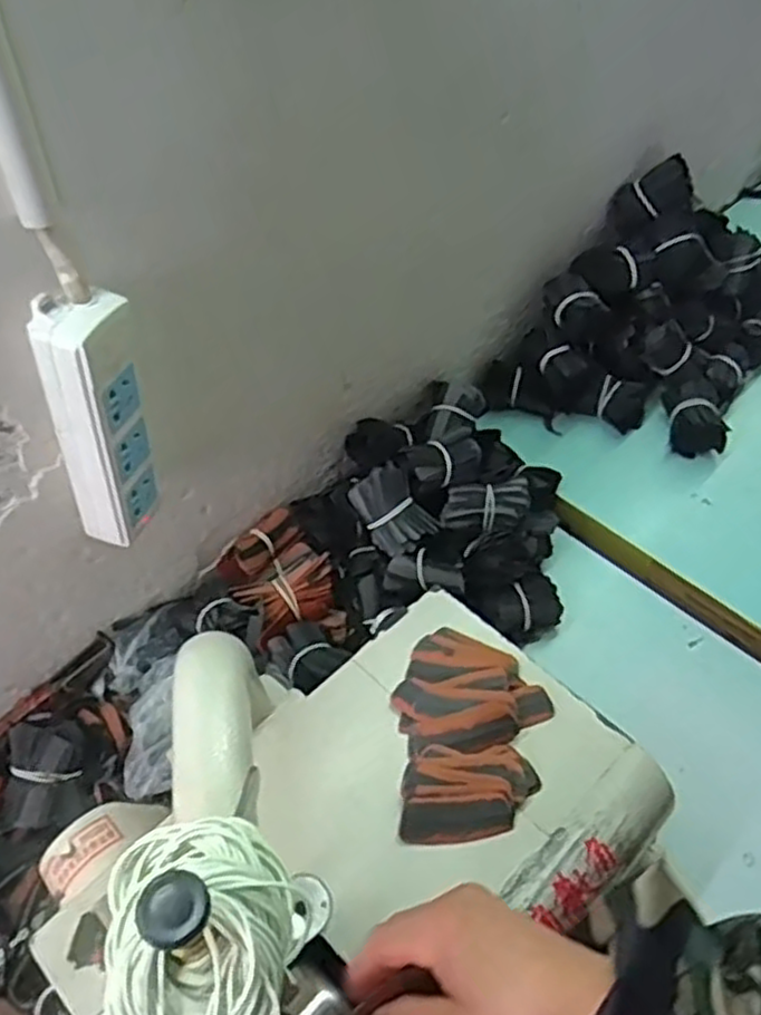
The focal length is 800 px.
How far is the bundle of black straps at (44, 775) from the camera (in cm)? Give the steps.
Edge pixels: (36, 722), (36, 830)
Real span ≈ 8.1 cm
Apparent span = 830 - 722 = 108 px
Distance = focal length · real span / apparent span = 800 · 8.1 / 108 = 60.0 cm
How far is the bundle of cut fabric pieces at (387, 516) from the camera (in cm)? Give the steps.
Edge pixels: (367, 474), (413, 548)
Real span ≈ 7.8 cm
Apparent span = √((413 - 367)² + (548 - 474)²) = 87 px
Distance = focal length · real span / apparent span = 800 · 7.8 / 87 = 71.7 cm
